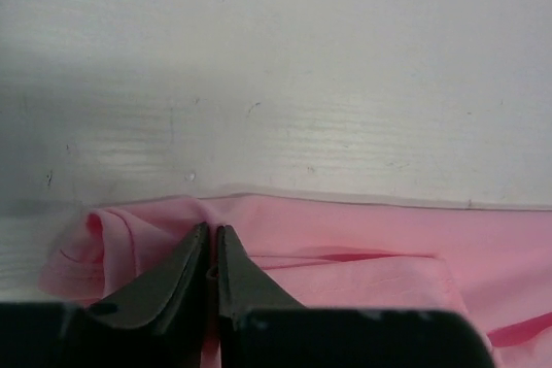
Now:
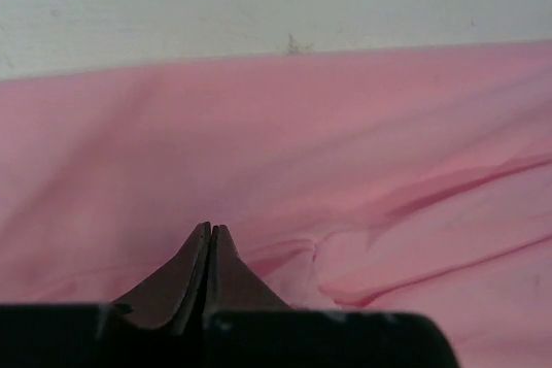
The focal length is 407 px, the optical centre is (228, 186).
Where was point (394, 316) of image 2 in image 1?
on the gripper
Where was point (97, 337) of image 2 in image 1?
on the gripper
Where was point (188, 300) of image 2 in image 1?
on the gripper
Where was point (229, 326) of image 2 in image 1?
on the gripper
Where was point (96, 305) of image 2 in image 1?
on the gripper
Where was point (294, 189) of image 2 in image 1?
hidden
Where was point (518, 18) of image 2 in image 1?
out of view
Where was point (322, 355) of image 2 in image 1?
on the gripper
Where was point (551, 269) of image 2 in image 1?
out of view
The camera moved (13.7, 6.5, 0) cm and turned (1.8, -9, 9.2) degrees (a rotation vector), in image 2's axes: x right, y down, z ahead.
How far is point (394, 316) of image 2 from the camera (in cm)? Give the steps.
Same point in image 1: it moves with the camera, so can't triangulate
Depth by eye ≈ 3.3 cm
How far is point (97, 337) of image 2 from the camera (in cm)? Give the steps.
Same point in image 1: it moves with the camera, so can't triangulate
Depth by eye ≈ 3.2 cm
